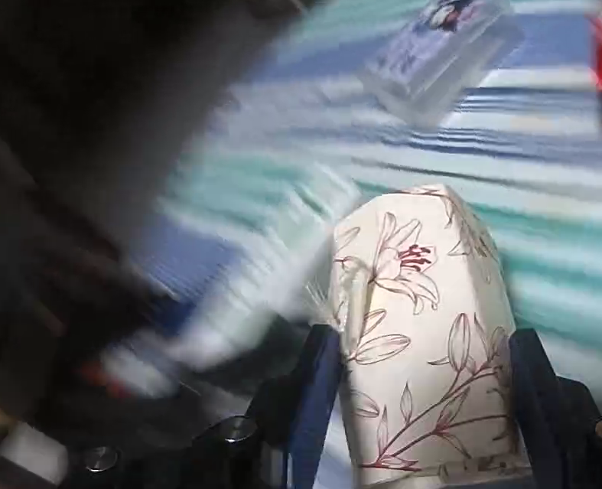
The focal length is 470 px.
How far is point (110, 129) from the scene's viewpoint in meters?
2.43

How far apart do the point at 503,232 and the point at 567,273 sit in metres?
0.04

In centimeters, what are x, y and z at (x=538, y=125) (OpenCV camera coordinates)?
(11.2, -5.7, 19.8)

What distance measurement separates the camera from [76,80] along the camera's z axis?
7.575ft

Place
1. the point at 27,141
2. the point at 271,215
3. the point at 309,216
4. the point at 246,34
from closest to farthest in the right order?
1. the point at 309,216
2. the point at 271,215
3. the point at 27,141
4. the point at 246,34

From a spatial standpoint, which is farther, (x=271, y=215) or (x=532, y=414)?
(x=271, y=215)

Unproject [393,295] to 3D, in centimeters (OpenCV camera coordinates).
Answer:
(2.3, 1.3, 11.4)

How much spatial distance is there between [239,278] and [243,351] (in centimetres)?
3.8

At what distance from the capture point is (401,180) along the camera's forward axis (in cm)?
25.2

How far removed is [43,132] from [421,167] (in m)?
2.53

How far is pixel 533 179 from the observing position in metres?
0.19

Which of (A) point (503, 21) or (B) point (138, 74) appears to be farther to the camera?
(B) point (138, 74)

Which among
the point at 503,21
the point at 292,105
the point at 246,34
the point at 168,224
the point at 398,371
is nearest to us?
the point at 398,371

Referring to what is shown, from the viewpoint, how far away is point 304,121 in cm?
37.0

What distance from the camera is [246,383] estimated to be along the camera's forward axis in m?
0.20

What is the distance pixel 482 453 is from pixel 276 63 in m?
0.47

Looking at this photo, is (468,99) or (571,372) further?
(468,99)

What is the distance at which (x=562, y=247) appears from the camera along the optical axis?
6.38 inches

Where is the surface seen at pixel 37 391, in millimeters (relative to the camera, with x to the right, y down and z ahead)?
(-125, 67, 185)

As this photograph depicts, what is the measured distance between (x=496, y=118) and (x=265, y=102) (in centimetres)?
28.1

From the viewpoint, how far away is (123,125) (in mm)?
2463

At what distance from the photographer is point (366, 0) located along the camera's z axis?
41.8 cm

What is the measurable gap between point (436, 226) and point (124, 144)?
261.8 centimetres
